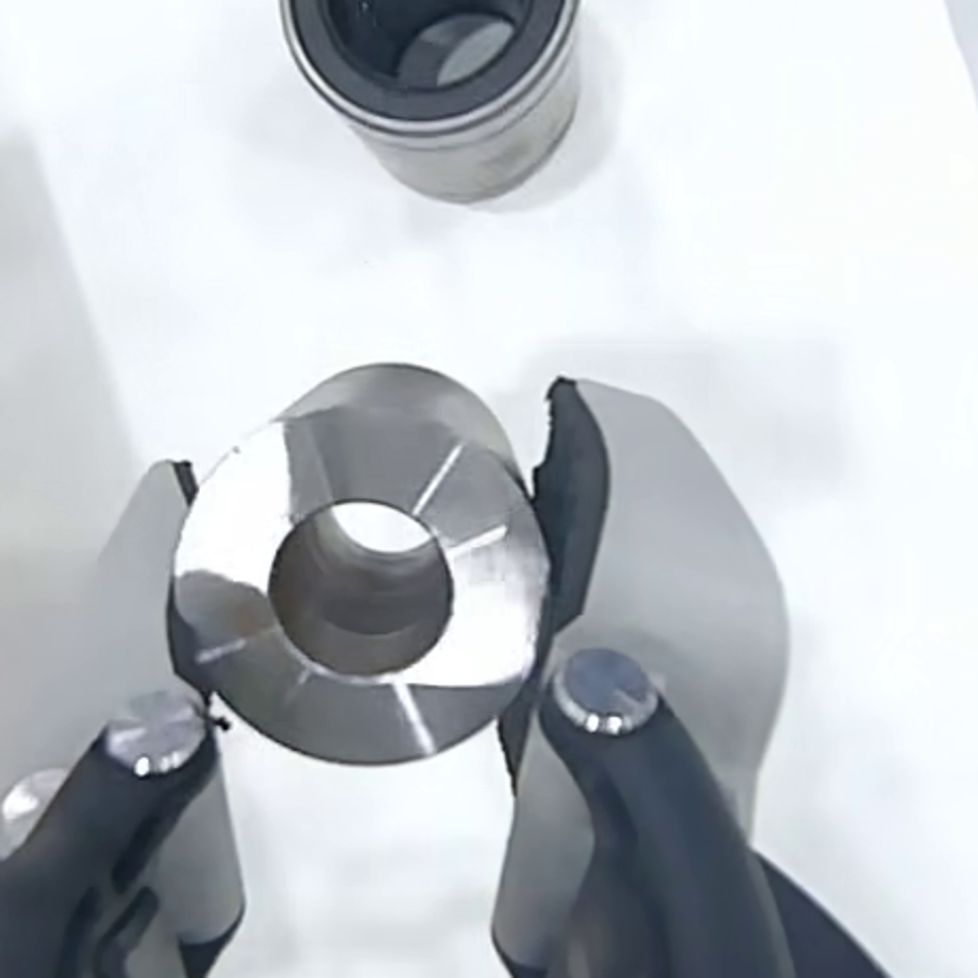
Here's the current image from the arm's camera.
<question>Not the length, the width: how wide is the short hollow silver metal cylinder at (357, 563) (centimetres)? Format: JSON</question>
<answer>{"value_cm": 3.6}</answer>
